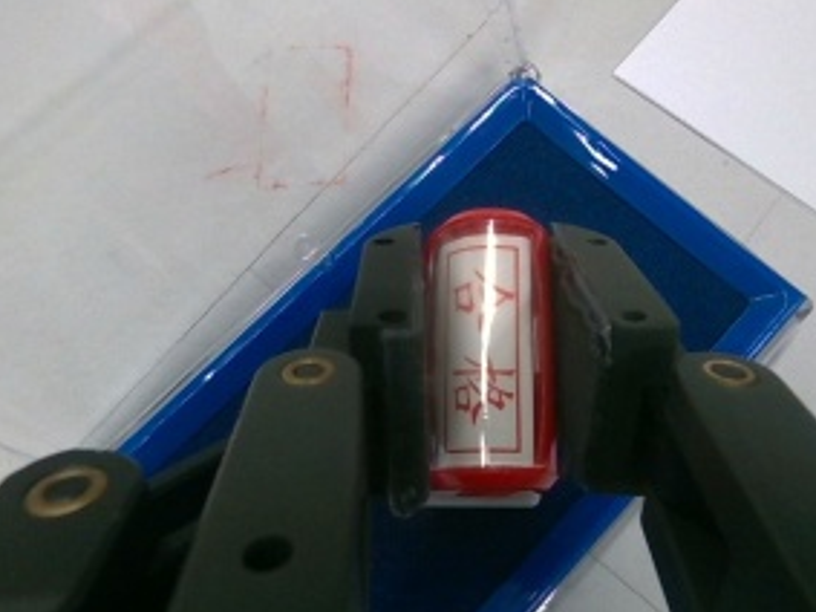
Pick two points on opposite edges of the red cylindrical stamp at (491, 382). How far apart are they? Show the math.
Physical size ~ 4.8 cm
Endpoints: (489, 209), (493, 492)
Apparent size = sqrt((493 - 489)**2 + (492 - 209)**2) = 283 px
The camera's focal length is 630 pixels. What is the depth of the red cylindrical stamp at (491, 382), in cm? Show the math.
Depth = focal length * physical size / apparent size = 630 * 4.8 / 283 = 10.7 cm
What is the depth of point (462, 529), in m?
0.126
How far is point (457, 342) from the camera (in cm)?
10.4
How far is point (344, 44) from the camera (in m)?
0.173
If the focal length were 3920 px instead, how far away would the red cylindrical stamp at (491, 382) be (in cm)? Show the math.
Depth = focal length * physical size / apparent size = 3920 * 4.8 / 283 = 66.5 cm
